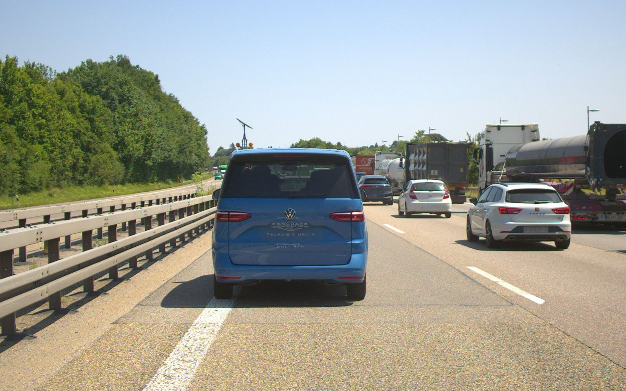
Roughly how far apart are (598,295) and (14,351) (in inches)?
314

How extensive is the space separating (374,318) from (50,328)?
3436 millimetres

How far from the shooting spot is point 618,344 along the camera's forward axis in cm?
1021

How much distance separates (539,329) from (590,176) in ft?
72.8

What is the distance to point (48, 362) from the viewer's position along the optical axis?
9179 mm

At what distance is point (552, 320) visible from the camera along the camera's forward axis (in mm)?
11956

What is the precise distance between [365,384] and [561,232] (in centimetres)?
1536

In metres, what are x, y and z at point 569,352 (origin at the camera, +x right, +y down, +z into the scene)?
(2.29, 1.41, 9.87)

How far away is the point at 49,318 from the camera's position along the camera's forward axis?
39.3ft

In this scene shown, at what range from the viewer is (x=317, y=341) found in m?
10.3

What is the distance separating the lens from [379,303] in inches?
531

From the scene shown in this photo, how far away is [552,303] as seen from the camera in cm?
1361

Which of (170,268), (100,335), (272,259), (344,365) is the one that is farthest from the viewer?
(170,268)

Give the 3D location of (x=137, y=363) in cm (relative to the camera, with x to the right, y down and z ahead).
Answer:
(-142, 139, 911)

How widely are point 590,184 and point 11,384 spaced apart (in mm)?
27976

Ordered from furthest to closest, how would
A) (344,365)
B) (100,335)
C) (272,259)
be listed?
1. (272,259)
2. (100,335)
3. (344,365)

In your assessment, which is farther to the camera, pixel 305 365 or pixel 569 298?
pixel 569 298

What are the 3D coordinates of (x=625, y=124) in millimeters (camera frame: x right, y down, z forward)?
(8687, -1846, 30887)

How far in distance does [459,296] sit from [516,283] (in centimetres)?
231

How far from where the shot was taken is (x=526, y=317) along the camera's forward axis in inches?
483

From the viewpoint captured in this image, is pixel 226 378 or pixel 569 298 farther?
pixel 569 298

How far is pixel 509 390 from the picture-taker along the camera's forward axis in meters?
8.03

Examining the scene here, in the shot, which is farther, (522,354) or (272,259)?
(272,259)
